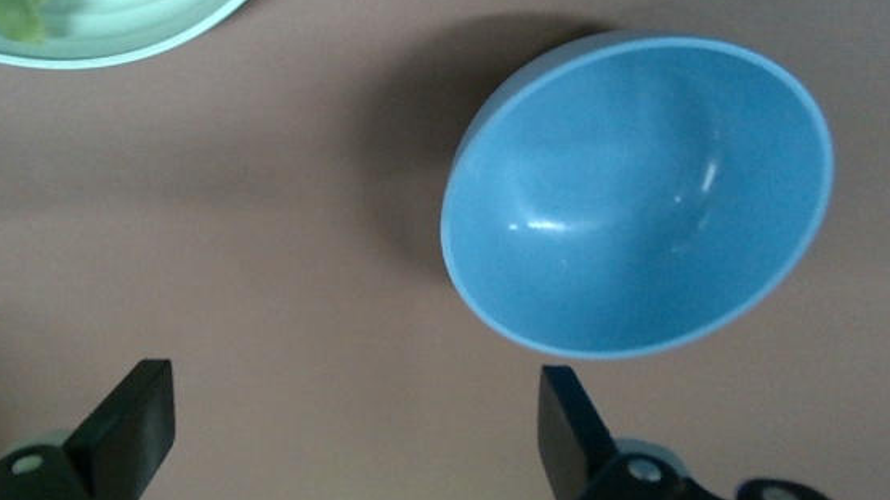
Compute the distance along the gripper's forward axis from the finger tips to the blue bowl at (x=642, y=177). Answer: 105 millimeters
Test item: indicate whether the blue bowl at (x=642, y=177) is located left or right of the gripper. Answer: Right
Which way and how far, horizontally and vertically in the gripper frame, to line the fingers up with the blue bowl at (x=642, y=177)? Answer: 115 millimeters to the right, 48 millimeters up
